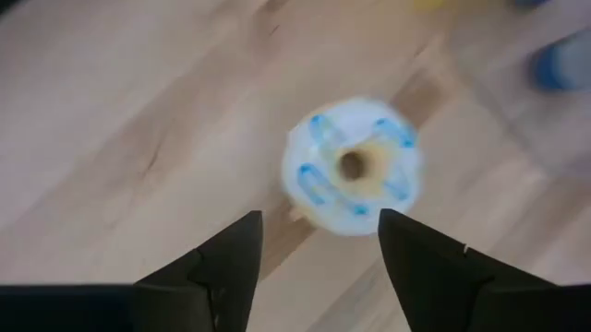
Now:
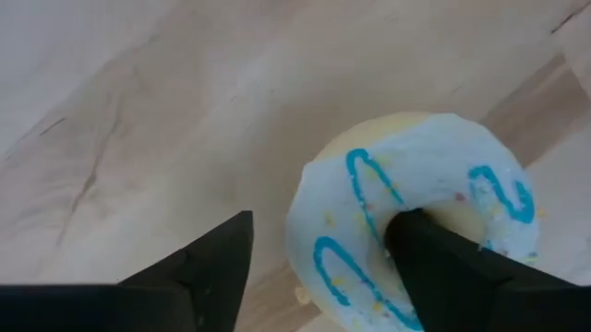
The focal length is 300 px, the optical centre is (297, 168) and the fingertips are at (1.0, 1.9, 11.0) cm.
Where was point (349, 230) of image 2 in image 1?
[318, 158]
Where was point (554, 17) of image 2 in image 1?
[413, 48]
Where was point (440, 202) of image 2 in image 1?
[364, 139]
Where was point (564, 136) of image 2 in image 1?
[434, 111]
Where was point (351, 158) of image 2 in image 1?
[314, 119]
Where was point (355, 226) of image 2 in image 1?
[321, 156]
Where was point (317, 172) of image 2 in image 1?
[297, 130]
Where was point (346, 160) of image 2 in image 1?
[312, 121]
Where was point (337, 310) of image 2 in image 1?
[317, 209]
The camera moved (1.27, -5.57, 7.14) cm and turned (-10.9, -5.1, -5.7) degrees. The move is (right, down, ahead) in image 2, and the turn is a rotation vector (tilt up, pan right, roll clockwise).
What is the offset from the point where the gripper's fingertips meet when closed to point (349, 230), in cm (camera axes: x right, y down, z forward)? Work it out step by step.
Same point in image 1: (318, 158)
Lens distortion: small
With the camera's turn undone = (318, 158) rotated by (10.9, 5.1, 5.7) degrees = (350, 103)
Parallax in y = 103 - 230 = -127 px
Pixels from centre = 103 - 168 = -65 px
Depth = (focal length · move down - pixels from centre · move ahead) / parallax = (300 · (-5.57) - (-65) · 7.14) / (-127) = (-1671 - (-464.1)) / (-127) = -1206.9 / (-127) = 9.5 cm
Right of the camera = (x - centre x) · depth / focal length = (349 - 297) · 9.5 / 300 = 1.6 cm
Down from the camera = (y - centre y) · depth / focal length = (230 - 168) · 9.5 / 300 = 2.0 cm
Offset = (right, down, depth) - fingertips = (1.6, 2.0, 9.5) - (1.0, 1.9, 11.0) = (0.6, 0.1, -1.5) cm
Is that point where the fingertips would close? yes
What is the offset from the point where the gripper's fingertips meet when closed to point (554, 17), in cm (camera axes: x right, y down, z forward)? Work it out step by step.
Same point in image 1: (413, 48)
Lens distortion: small
With the camera's turn undone = (413, 48) rotated by (10.9, 5.1, 5.7) degrees = (475, -16)
Parallax in x = 475 - 554 = -79 px
Pixels from centre = 475 - 297 = 178 px
Depth = (focal length · move right - pixels from centre · move ahead) / parallax = (300 · 1.27 - 178 · 7.14) / (-79) = (381 - 1270.92) / (-79) = -889.92 / (-79) = 11.3 cm
Right of the camera ≈ 9.8 cm
Down from the camera ≈ -5.8 cm
Offset = (right, down, depth) - fingertips = (9.8, -5.8, 11.3) - (1.0, 1.9, 11.0) = (8.8, -7.7, 0.3) cm
Is that point where the fingertips would close? no
